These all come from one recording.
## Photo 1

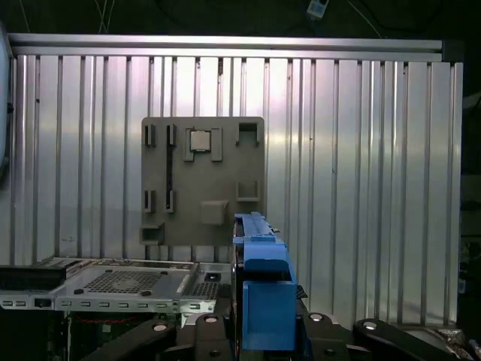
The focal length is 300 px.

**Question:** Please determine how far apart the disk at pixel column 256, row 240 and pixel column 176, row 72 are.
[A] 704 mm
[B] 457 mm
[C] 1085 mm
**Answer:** B

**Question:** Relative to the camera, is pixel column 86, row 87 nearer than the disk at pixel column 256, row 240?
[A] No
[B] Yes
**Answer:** A

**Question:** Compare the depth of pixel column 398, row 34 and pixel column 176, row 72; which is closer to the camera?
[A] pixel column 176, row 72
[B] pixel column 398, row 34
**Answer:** A

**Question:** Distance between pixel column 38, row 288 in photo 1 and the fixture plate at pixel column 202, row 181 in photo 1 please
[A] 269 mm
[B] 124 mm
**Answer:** A

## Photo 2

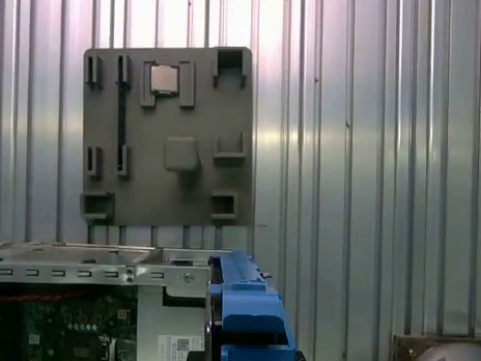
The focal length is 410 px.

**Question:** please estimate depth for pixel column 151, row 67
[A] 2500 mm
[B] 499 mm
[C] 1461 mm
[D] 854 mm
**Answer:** B

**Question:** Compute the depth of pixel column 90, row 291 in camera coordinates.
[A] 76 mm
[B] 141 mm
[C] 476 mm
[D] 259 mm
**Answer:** C

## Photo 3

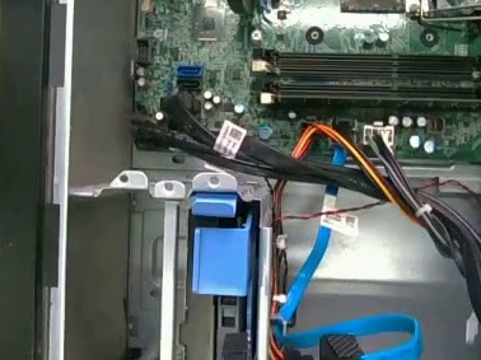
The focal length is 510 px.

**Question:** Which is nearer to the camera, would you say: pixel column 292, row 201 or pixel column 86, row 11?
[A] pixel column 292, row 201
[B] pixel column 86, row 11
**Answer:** B

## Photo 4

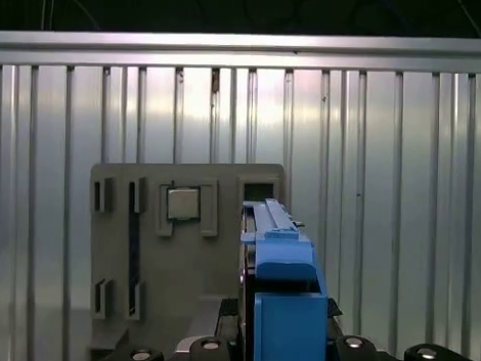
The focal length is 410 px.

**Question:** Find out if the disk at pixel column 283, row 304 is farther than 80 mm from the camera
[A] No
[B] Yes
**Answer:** B

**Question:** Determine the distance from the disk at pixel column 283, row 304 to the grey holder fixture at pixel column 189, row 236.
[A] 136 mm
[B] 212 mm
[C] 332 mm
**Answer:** C

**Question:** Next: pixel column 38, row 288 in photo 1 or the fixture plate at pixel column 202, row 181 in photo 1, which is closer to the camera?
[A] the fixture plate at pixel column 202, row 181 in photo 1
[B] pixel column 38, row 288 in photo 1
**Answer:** B

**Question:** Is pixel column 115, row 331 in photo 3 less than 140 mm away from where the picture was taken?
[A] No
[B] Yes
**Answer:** A

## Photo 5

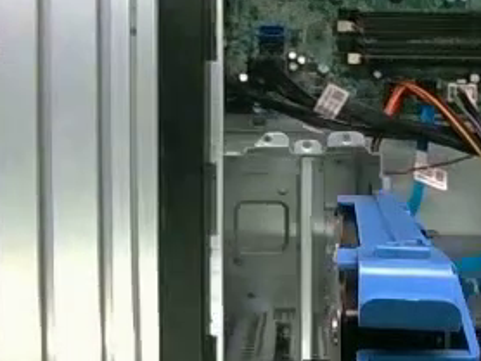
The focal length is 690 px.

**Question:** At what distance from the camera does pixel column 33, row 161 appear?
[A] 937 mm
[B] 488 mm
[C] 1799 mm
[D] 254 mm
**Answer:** B

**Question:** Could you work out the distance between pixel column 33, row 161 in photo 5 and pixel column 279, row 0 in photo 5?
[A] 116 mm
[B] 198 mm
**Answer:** B

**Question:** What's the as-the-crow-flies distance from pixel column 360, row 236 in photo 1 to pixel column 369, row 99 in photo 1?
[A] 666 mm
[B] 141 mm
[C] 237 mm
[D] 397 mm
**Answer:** C

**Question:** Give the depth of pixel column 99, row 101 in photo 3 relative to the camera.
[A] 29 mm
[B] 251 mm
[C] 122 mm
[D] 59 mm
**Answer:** B

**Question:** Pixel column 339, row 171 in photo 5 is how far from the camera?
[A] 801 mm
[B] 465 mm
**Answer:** B

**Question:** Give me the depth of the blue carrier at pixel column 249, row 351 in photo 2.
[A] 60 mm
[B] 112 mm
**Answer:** B

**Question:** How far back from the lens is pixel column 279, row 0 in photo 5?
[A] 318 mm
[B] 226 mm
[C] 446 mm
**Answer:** C

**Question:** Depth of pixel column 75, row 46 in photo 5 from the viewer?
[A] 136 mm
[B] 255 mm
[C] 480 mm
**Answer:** C

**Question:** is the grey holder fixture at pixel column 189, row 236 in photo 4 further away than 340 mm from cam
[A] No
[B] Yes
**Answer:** B

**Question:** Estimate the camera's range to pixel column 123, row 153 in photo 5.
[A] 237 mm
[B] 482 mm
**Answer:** B

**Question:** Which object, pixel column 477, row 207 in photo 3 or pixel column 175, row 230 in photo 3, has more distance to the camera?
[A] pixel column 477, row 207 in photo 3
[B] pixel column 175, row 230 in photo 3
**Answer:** A

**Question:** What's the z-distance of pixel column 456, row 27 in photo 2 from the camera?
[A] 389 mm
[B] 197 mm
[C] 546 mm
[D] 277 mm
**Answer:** C

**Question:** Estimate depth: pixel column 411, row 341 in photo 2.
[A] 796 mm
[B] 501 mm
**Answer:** B

